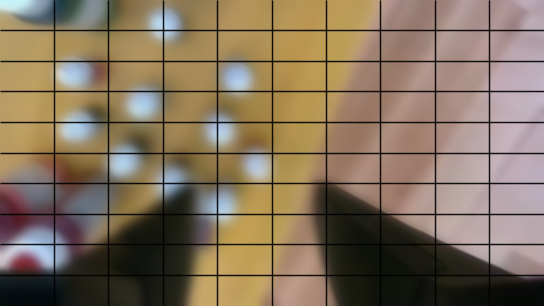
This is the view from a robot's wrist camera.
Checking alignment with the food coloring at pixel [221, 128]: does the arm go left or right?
Left.
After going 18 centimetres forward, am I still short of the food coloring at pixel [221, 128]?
Nope.
